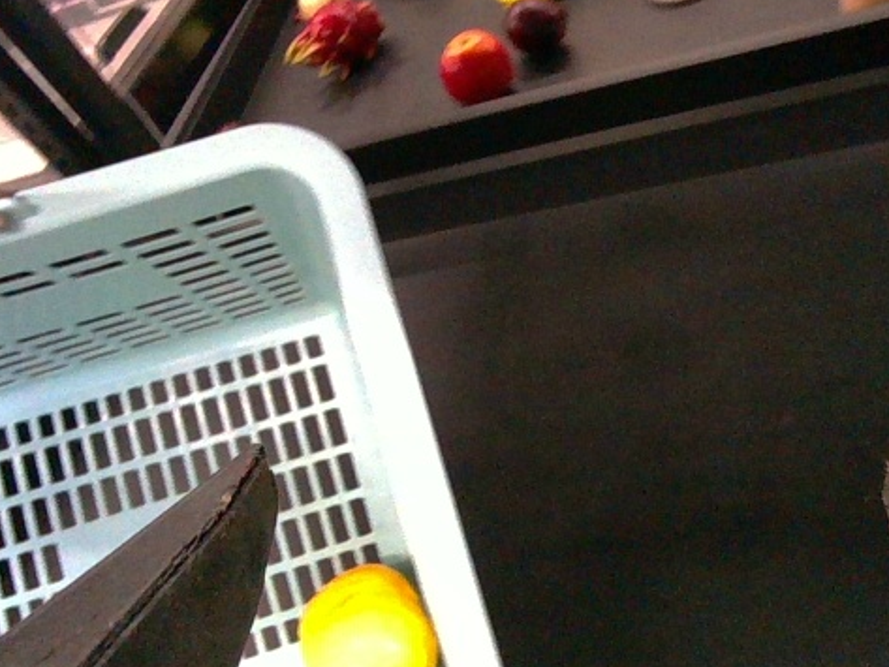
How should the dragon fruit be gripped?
Hold it gently around its body, avoiding the soft pointed scales so they don't tear.
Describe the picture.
A pale plastic basket with a yellow-orange fruit inside sits on a dark surface, with a dragon fruit and other round fruits on a dark shelf behind it.
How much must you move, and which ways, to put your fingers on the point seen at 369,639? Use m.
You'd move 0.069 metres to the left, 0.248 metres down and 0.146 metres forward.
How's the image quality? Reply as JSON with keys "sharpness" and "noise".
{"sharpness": "soft", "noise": "grainy in dark areas"}
